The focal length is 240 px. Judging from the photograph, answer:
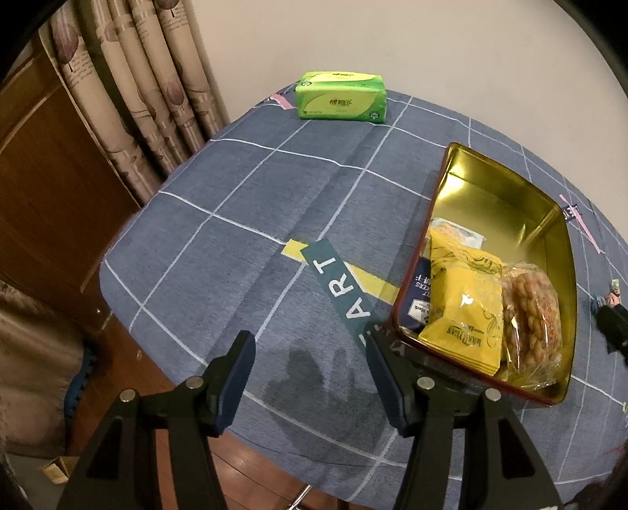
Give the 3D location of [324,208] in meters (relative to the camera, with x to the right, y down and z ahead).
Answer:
(0.015, -0.062, 0.233)

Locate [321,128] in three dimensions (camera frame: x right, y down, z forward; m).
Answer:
(0.017, -0.208, 0.309)

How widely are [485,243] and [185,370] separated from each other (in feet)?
1.02

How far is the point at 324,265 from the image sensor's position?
203 mm

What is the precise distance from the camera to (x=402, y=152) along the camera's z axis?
0.27 metres

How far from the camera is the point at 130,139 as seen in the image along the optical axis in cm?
45.5

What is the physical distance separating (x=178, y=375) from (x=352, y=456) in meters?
0.15

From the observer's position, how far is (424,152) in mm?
271

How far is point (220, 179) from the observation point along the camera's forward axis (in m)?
0.27

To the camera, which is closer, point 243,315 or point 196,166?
point 243,315

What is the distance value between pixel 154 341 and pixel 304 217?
18.8 cm

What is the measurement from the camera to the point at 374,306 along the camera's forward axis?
184 mm

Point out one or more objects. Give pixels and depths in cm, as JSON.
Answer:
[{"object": "glossy yellow packet", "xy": [466, 309], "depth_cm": 12.7}, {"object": "table", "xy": [243, 219], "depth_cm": 23.7}, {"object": "tin", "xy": [506, 184], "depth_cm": 20.5}, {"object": "dark blue packet", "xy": [418, 297], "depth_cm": 15.8}, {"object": "bright green tissue pack", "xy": [340, 96], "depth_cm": 28.0}]

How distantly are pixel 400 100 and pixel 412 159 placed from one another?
0.21 metres

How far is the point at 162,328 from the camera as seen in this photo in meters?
0.19

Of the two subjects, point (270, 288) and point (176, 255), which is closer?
point (270, 288)

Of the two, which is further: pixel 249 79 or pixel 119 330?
pixel 119 330

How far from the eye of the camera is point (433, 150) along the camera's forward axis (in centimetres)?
27.4
